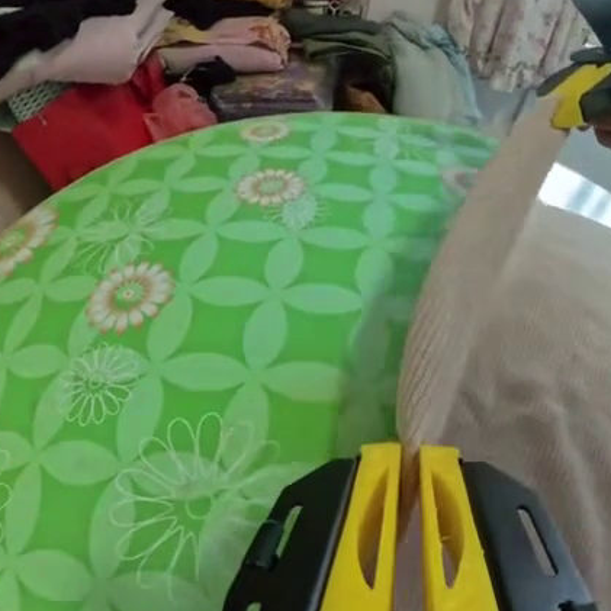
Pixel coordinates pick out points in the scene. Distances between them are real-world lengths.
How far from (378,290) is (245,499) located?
0.646 ft

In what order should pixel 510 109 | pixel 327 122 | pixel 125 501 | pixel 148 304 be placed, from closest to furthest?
1. pixel 125 501
2. pixel 148 304
3. pixel 327 122
4. pixel 510 109

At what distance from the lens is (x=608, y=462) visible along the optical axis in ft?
0.747

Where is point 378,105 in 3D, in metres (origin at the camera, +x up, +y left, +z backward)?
(0.743, -0.224, -1.445)

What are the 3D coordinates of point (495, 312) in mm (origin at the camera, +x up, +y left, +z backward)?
(1, -159, -326)

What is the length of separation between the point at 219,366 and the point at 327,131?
0.380 metres

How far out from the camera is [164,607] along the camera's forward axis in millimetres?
190

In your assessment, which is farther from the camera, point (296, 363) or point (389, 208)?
point (389, 208)

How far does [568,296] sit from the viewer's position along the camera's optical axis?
13.21 inches

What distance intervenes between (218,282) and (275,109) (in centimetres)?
102.9

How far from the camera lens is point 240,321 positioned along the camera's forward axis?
32.5 cm

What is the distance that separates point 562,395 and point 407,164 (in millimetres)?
333

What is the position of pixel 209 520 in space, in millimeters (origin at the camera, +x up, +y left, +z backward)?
(-125, 63, -224)

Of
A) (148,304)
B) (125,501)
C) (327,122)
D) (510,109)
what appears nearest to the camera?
(125,501)

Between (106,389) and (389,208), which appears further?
(389,208)

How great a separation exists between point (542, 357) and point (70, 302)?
0.410 meters

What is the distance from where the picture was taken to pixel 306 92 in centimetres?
124.3

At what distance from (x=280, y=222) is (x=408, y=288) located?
142 mm

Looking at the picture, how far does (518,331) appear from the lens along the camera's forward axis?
310 mm

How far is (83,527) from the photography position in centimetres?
22.4

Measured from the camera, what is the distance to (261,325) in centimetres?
32.1

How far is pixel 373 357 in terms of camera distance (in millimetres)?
297

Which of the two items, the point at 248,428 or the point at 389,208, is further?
the point at 389,208
